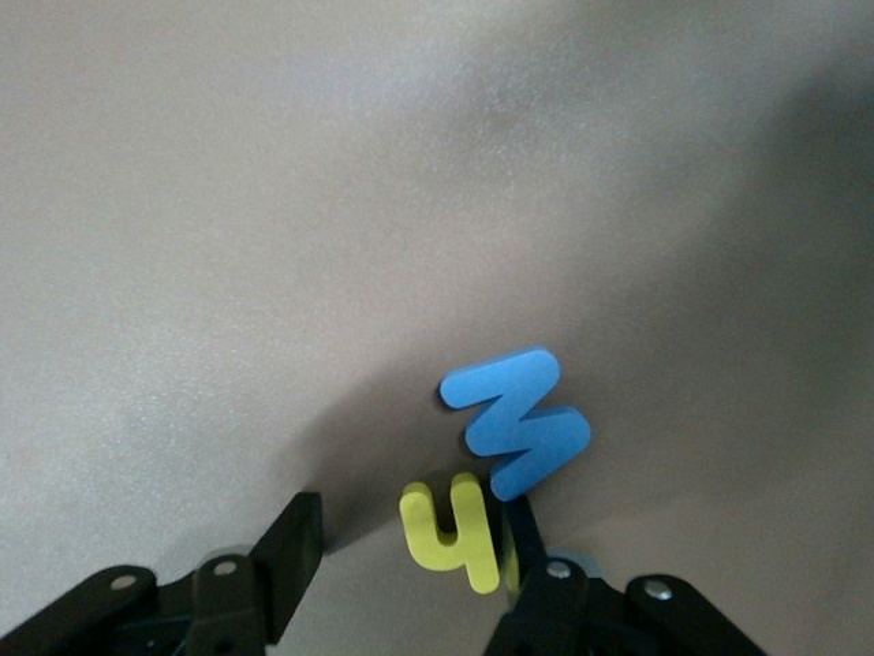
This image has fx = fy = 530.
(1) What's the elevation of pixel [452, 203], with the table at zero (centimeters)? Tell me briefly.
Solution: It's 0.0 cm up.
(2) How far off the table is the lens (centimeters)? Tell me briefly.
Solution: It's 14.3 cm up.
